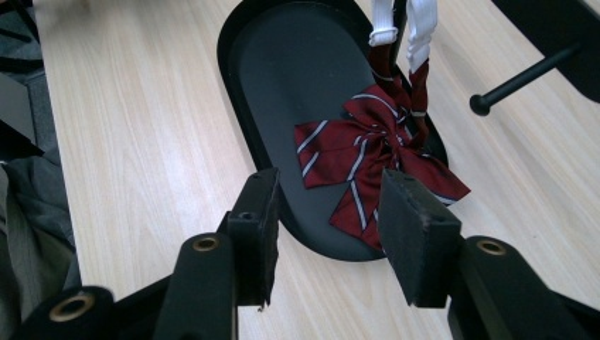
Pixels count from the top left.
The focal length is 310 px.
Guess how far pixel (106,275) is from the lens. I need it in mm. about 287 mm
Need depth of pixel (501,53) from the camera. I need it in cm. about 31.0 cm
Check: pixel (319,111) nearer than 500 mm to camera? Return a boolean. true
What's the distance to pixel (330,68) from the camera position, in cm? about 32.2 cm
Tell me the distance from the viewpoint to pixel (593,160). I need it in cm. about 27.1 cm
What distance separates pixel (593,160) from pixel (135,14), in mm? about 511 mm
